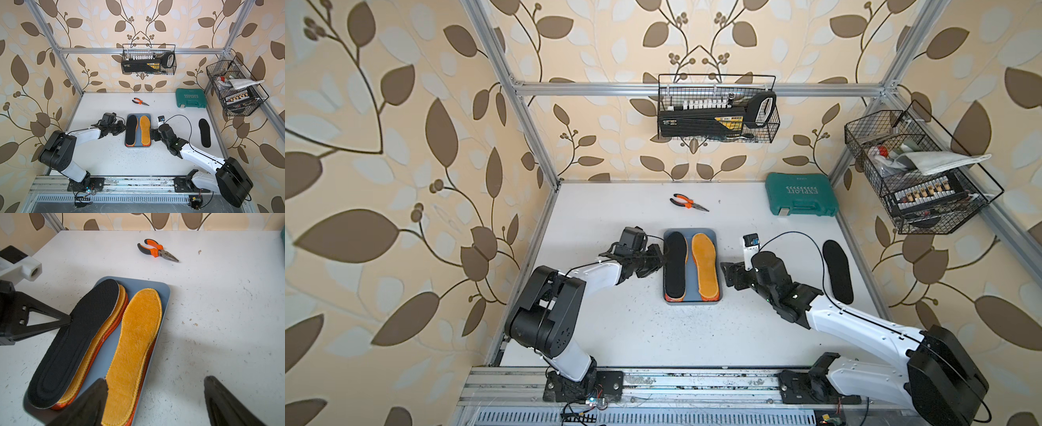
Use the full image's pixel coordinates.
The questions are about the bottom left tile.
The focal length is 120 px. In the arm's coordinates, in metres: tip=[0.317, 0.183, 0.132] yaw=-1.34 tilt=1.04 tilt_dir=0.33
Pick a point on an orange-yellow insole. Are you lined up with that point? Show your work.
Orange-yellow insole: at (109, 323)
Going straight down, the gripper lands at: (165, 392)
Offset right in the image ~ -0.108 m
Offset up in the image ~ 0.111 m
Image right, in the arm's axes = (cos(yaw), sin(yaw)) = (cos(-1.34), sin(-1.34)) = (0.229, -0.973)
Image up, in the arm's axes = (-sin(yaw), cos(yaw)) = (0.973, 0.229)
Move = offset right * image right + offset up * image up = -0.108 * (0.229, -0.973) + 0.111 * (0.973, 0.229) = (0.083, 0.131) m
Target = tip + move = (0.317, 0.183) + (0.083, 0.131) = (0.400, 0.314) m
Distance to move = sqrt(0.083**2 + 0.131**2) = 0.155 m
Lined up (within 0.02 m)? 0.155 >= 0.02, so no
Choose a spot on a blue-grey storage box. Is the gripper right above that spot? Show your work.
Blue-grey storage box: at (146, 284)
Going straight down, the gripper lands at: (165, 392)
Offset right in the image ~ -0.033 m
Offset up in the image ~ 0.199 m
Image right, in the arm's axes = (cos(yaw), sin(yaw)) = (cos(-1.34), sin(-1.34)) = (0.229, -0.973)
Image up, in the arm's axes = (-sin(yaw), cos(yaw)) = (0.973, 0.229)
Move = offset right * image right + offset up * image up = -0.033 * (0.229, -0.973) + 0.199 * (0.973, 0.229) = (0.186, 0.078) m
Target = tip + move = (0.317, 0.183) + (0.186, 0.078) = (0.503, 0.261) m
Distance to move = sqrt(0.186**2 + 0.078**2) = 0.202 m
Lined up (within 0.02 m)? 0.202 >= 0.02, so no
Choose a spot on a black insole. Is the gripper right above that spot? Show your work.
Black insole: at (75, 345)
Going straight down, the gripper lands at: (165, 392)
Offset right in the image ~ -0.162 m
Offset up in the image ~ 0.067 m
Image right, in the arm's axes = (cos(yaw), sin(yaw)) = (cos(-1.34), sin(-1.34)) = (0.229, -0.973)
Image up, in the arm's axes = (-sin(yaw), cos(yaw)) = (0.973, 0.229)
Move = offset right * image right + offset up * image up = -0.162 * (0.229, -0.973) + 0.067 * (0.973, 0.229) = (0.028, 0.173) m
Target = tip + move = (0.317, 0.183) + (0.028, 0.173) = (0.345, 0.356) m
Distance to move = sqrt(0.028**2 + 0.173**2) = 0.175 m
Lined up (within 0.02 m)? 0.175 >= 0.02, so no
